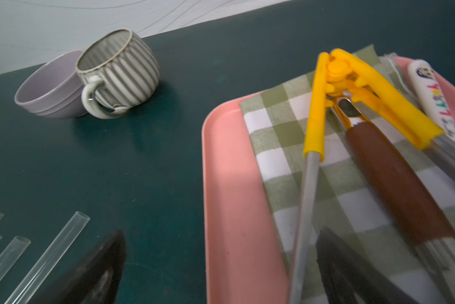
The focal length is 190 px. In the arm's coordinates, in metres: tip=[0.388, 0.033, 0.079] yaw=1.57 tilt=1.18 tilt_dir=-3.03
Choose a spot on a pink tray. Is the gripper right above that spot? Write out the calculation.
Pink tray: pixel (246, 279)
Going straight down, the gripper lands at: (243, 263)
Offset right in the picture ≈ 0.002 m
Offset up in the picture ≈ -0.009 m
Picture right, in the arm's axes = (cos(yaw), sin(yaw)) = (cos(1.57), sin(1.57)) = (0.001, 1.000)
Picture up, in the arm's axes = (-sin(yaw), cos(yaw)) = (-1.000, 0.001)
Move = offset right × picture right + offset up × picture up = 0.002 × (0.001, 1.000) + (-0.009) × (-1.000, 0.001) = (0.009, 0.002) m
Goal = tip + move = (0.388, 0.033) + (0.009, 0.002) = (0.397, 0.035) m
Length of the move = √(0.009² + 0.002²) = 0.009 m
Lined up (within 0.02 m)? 0.009 < 0.02, so yes
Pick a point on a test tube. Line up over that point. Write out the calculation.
Test tube: pixel (48, 261)
Going straight down, the gripper lands at: (243, 263)
Offset right in the picture ≈ -0.199 m
Offset up in the picture ≈ 0.008 m
Picture right, in the arm's axes = (cos(yaw), sin(yaw)) = (cos(1.57), sin(1.57)) = (0.001, 1.000)
Picture up, in the arm's axes = (-sin(yaw), cos(yaw)) = (-1.000, 0.001)
Move = offset right × picture right + offset up × picture up = -0.199 × (0.001, 1.000) + 0.008 × (-1.000, 0.001) = (-0.008, -0.199) m
Goal = tip + move = (0.388, 0.033) + (-0.008, -0.199) = (0.380, -0.166) m
Length of the move = √((-0.008)² + (-0.199)²) = 0.199 m
Lined up before the move (within 0.02 m)? 0.199 ≥ 0.02, so no
